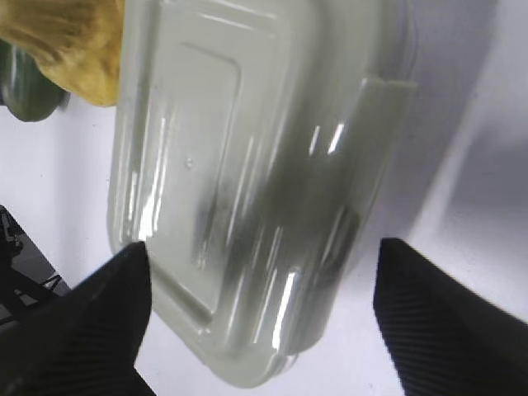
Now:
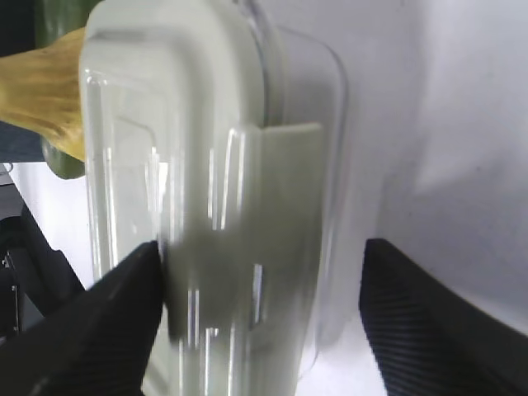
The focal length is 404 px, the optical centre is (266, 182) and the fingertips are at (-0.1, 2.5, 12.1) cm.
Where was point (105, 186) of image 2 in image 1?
[147, 115]
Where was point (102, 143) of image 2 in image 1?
[152, 69]
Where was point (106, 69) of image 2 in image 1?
out of view
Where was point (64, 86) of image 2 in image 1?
[70, 6]
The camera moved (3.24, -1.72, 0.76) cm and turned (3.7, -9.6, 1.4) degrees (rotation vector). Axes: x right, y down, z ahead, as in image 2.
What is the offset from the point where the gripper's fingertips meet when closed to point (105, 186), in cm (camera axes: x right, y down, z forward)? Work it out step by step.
Match in image 1: (147, 115)
Lens distortion: small
With the camera's turn undone = (147, 115) rotated by (-3.7, 9.6, -1.4) degrees = (217, 145)
Disparity in x = 217 - 105 = 112 px
Pixels from centre = 217 - 266 = -49 px
Depth = (focal length * move right - pixels from centre * move ahead) / disparity = (404 * 3.24 - (-49) * 0.76) / 112 = (1308.96 - (-37.24)) / 112 = 1346.2 / 112 = 12.0 cm
Right of the camera = (x - centre x) * depth / focal length = (105 - 266) * 12.0 / 404 = -4.8 cm
Down from the camera = (y - centre y) * depth / focal length = (186 - 182) * 12.0 / 404 = 0.1 cm
From the fingertips = (right, down, depth) - fingertips = (-4.8, 0.1, 12.0) - (-0.1, 2.5, 12.1) = (-4.7, -2.4, -0.1) cm
Is that point where the fingertips would close? no
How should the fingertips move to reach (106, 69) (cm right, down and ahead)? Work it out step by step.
Match in image 1: out of view, so can't triangulate
Depth by eye ~ 11.3 cm
Right of the camera = (x - centre x) * depth / focal length = (106 - 266) * 11.3 / 404 = -4.5 cm
Down from the camera = (y - centre y) * depth / focal length = (69 - 182) * 11.3 / 404 = -3.2 cm
From the fingertips = (right, down, depth) - fingertips = (-4.5, -3.2, 11.3) - (-0.1, 2.5, 12.1) = (-4.4, -5.7, -0.8) cm
Is that point where the fingertips would close? no
